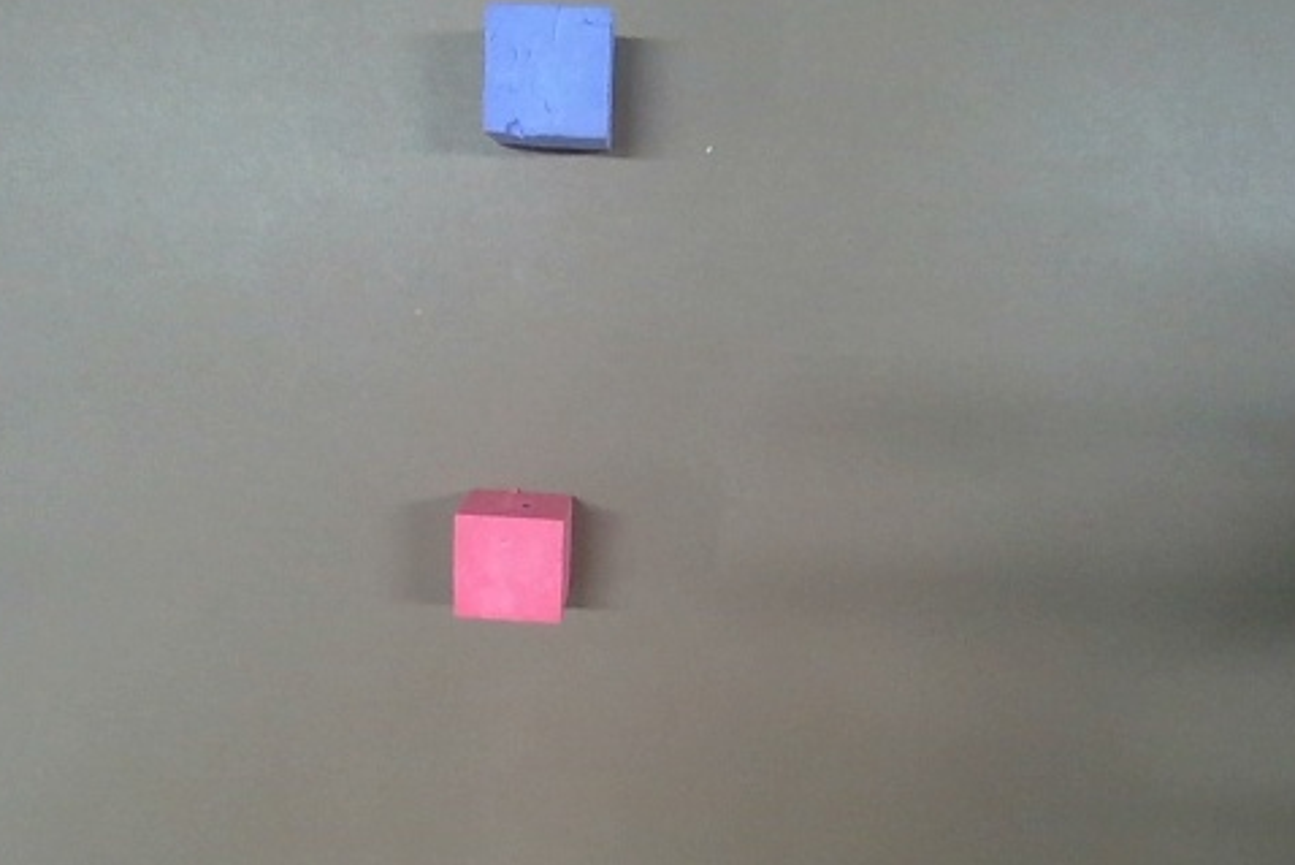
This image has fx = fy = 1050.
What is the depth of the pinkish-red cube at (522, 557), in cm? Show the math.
Physical span ≈ 6.4 cm
Endpoints: (453, 557), (570, 557)
Apparent span = 570 − 453 = 117 px
Distance = focal length × physical span / apparent span = 1050 × 6.4 / 117 = 57.4 cm
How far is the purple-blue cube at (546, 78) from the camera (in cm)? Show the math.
Physical span ≈ 6.3 cm
Endpoints: (483, 78), (613, 78)
Apparent span = 613 − 483 = 130 px
Distance = focal length × physical span / apparent span = 1050 × 6.3 / 130 = 50.9 cm
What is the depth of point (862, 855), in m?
0.681
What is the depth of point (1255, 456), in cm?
60.6
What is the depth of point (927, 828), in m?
0.675
